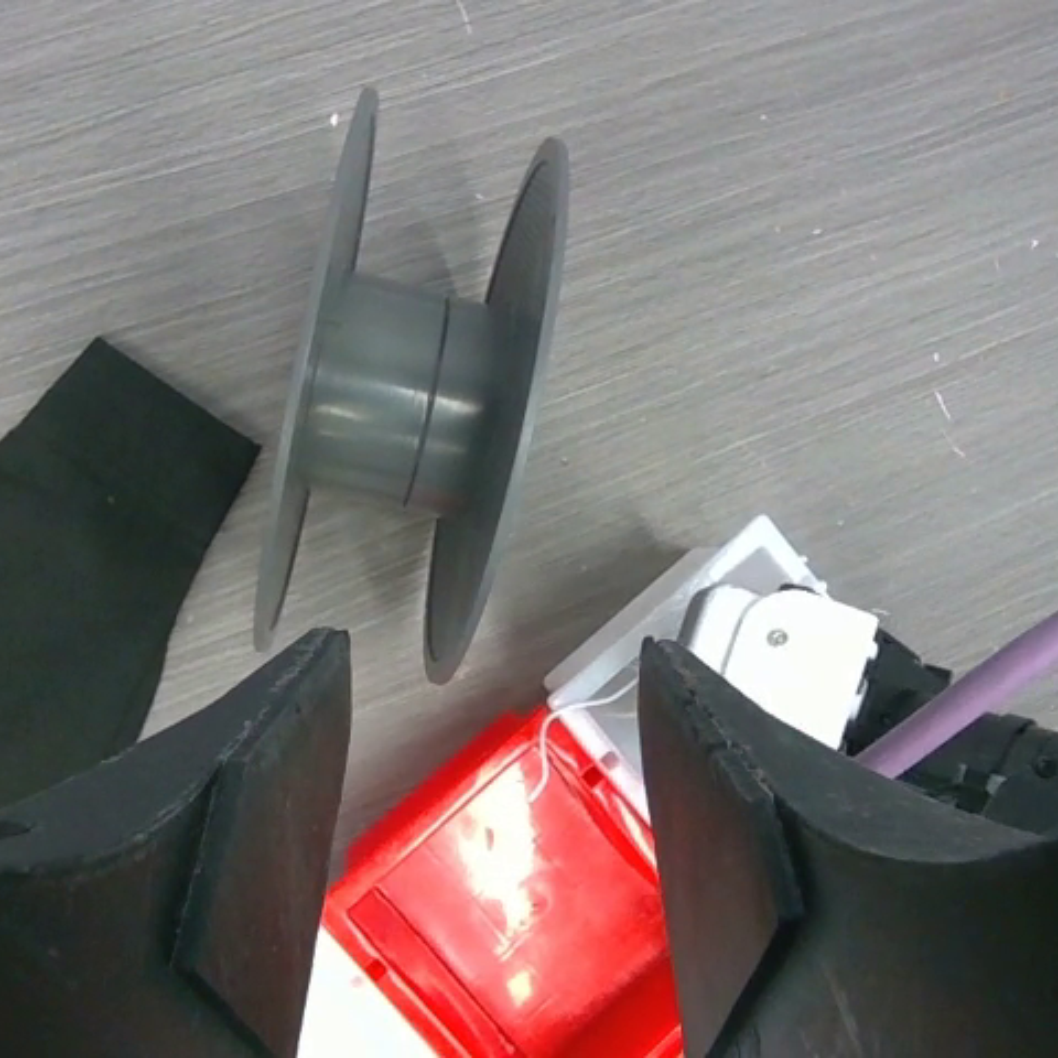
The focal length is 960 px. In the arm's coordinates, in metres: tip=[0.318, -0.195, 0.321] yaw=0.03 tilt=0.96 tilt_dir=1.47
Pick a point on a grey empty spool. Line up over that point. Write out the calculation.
Grey empty spool: pixel (422, 397)
Going straight down, the gripper lands at: (383, 619)
Gap right in the image: about 0.003 m
Gap up in the image: about 0.075 m
Image right, in the arm's axes = (cos(yaw), sin(yaw)) = (cos(0.03), sin(0.03)) = (1.000, 0.030)
Image up, in the arm's axes = (-sin(yaw), cos(yaw)) = (-0.030, 1.000)
Move = gap right * image right + gap up * image up = 0.003 * (1.000, 0.030) + 0.075 * (-0.030, 1.000) = (0.001, 0.075) m
Goal = tip + move = (0.318, -0.195) + (0.001, 0.075) = (0.319, -0.120) m
Length of the move = sqrt(0.001^2 + 0.075^2) = 0.075 m
Lined up before moving (within 0.02 m)? 0.075 >= 0.02, so no
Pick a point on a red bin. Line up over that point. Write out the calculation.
Red bin: pixel (521, 904)
Going straight down, the gripper lands at: (383, 619)
Gap right in the image: about 0.067 m
Gap up in the image: about -0.135 m
Image right, in the arm's axes = (cos(yaw), sin(yaw)) = (cos(0.03), sin(0.03)) = (1.000, 0.030)
Image up, in the arm's axes = (-sin(yaw), cos(yaw)) = (-0.030, 1.000)
Move = gap right * image right + gap up * image up = 0.067 * (1.000, 0.030) + (-0.135) * (-0.030, 1.000) = (0.071, -0.133) m
Goal = tip + move = (0.318, -0.195) + (0.071, -0.133) = (0.389, -0.328) m
Length of the move = sqrt(0.071^2 + (-0.133)^2) = 0.151 m
Lined up before moving (within 0.02 m)? 0.151 >= 0.02, so no
